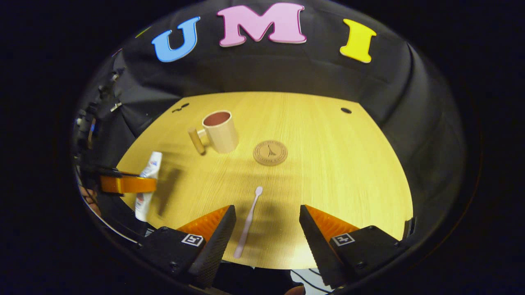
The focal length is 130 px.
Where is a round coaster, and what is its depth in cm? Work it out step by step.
Position in the image: (270, 152)
Edges: (253, 153), (287, 153)
Size in the image = 287 − 253 = 34 px
Actual size ≈ 9.0 cm
Distance = focal length × actual size / size in the image = 130 × 9.0 / 34 = 34.4 cm
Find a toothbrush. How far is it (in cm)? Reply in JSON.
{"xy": [248, 221], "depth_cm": 21.7}
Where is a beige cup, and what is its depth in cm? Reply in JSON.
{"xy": [220, 131], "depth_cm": 29.7}
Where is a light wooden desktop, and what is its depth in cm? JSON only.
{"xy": [328, 164], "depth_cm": 30.0}
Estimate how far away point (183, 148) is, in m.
0.380
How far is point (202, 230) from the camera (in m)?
0.084
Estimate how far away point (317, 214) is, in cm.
11.3
